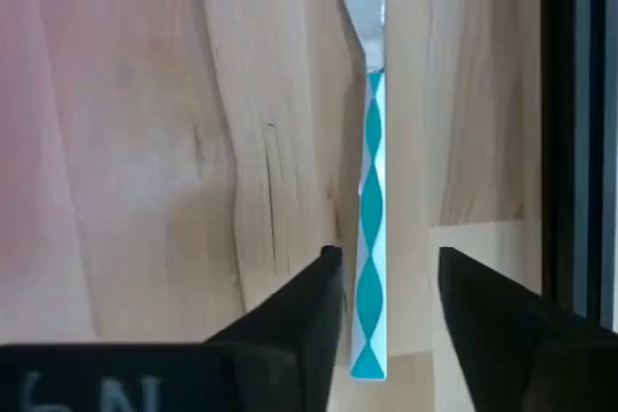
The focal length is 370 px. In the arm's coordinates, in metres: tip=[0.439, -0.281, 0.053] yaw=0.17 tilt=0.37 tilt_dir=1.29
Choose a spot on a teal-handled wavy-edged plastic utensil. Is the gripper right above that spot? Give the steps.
Teal-handled wavy-edged plastic utensil: at (371, 218)
Where the gripper would land: (375, 248)
Offset right in the picture ≈ -0.002 m
Offset up in the picture ≈ 0.013 m
Picture right, in the arm's axes = (cos(yaw), sin(yaw)) = (cos(0.17), sin(0.17)) = (0.986, 0.169)
Picture up, in the arm's axes = (-sin(yaw), cos(yaw)) = (-0.169, 0.986)
Move = offset right × picture right + offset up × picture up = -0.002 × (0.986, 0.169) + 0.013 × (-0.169, 0.986) = (-0.004, 0.012) m
Goal = tip + move = (0.439, -0.281) + (-0.004, 0.012) = (0.435, -0.269) m
Distance to move = √((-0.004)² + 0.012²) = 0.013 m
Lined up (within 0.02 m)? 0.013 < 0.02, so yes
